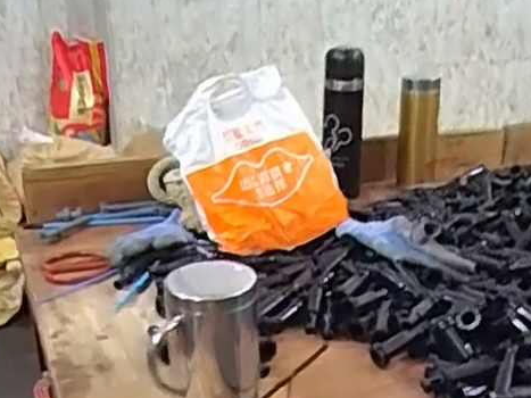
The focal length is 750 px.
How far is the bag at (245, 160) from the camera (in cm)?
98.8
